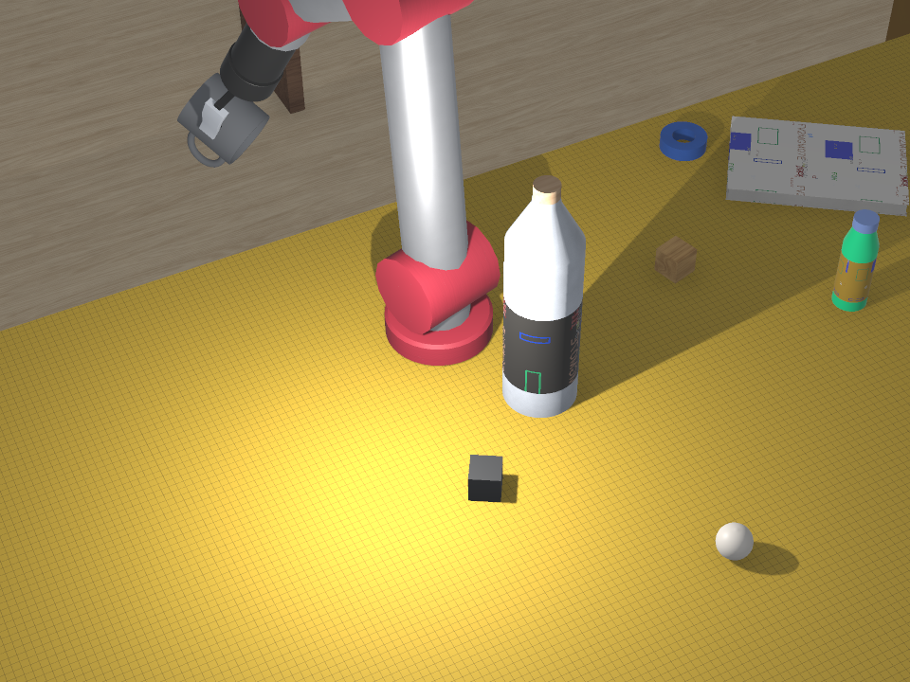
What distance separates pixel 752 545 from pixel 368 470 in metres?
0.432

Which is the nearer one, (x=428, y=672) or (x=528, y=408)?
(x=428, y=672)

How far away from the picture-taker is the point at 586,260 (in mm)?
2088

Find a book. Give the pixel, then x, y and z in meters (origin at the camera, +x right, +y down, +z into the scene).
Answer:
[817,166], at (0.485, -0.234, 2.189)

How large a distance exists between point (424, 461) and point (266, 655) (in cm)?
30.3

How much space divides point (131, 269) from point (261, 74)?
1263mm

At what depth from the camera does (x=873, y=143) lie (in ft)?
7.293

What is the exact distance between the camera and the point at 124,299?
204.5 cm

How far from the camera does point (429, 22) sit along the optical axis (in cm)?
167.3

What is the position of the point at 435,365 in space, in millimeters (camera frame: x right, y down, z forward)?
(-23, 29, 1950)

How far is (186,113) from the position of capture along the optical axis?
83.45 inches

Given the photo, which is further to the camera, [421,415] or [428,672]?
[421,415]

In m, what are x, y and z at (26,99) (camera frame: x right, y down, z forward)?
(-0.946, -0.532, 3.605)

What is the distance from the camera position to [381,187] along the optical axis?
11.072 feet

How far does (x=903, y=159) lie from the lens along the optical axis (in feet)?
7.209

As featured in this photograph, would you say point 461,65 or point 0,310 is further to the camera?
point 461,65

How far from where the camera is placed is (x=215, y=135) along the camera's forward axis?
2.112 metres

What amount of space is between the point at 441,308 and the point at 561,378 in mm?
162
